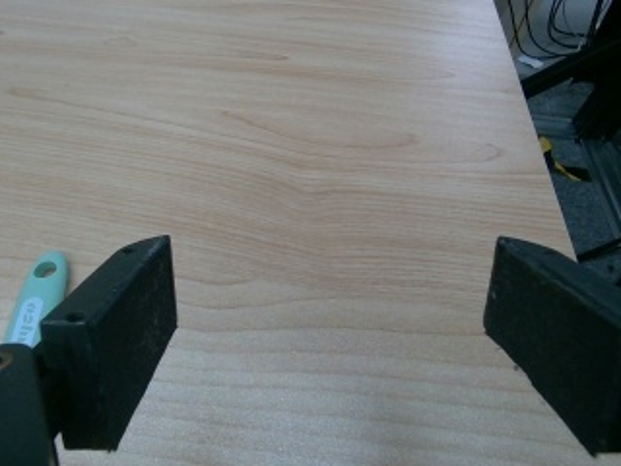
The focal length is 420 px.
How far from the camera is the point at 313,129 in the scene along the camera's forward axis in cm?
21.1

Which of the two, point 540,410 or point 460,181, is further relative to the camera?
point 460,181

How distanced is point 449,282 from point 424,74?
5.48 inches

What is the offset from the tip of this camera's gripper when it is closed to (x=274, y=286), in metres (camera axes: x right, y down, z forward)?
(-0.018, 0.013, 0.044)

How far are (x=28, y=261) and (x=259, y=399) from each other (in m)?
0.103

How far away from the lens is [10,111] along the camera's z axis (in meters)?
0.206

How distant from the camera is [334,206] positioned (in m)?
0.182

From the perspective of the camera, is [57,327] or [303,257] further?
[303,257]

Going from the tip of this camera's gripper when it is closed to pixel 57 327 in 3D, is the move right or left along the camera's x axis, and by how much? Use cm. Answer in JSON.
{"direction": "left", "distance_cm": 4.2}

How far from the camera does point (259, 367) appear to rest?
0.455ft

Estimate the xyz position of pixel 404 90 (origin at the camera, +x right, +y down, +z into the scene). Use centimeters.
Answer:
(5.2, -7.9, 23.6)

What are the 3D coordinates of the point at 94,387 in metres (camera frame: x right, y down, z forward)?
(-0.033, 0.024, 0.063)

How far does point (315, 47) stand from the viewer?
0.257 m

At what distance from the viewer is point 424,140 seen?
211 millimetres

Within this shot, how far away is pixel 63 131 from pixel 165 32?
10.1 centimetres

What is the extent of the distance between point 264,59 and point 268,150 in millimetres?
78

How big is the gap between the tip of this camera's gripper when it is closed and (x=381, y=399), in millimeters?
54

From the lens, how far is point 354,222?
17.7cm

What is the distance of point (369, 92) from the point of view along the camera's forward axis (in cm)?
23.3

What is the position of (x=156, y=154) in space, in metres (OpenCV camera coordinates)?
(-0.072, -0.037, 0.194)

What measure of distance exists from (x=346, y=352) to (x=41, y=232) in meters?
0.128

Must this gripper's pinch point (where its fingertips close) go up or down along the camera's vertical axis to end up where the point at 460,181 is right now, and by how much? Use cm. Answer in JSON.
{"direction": "up", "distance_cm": 3.0}

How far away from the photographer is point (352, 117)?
0.218 m

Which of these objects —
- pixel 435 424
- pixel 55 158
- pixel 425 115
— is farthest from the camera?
pixel 425 115

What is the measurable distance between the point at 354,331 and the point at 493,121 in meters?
0.144

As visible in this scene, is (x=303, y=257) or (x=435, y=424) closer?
(x=435, y=424)

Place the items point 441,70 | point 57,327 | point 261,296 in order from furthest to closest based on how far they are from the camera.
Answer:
point 441,70, point 261,296, point 57,327
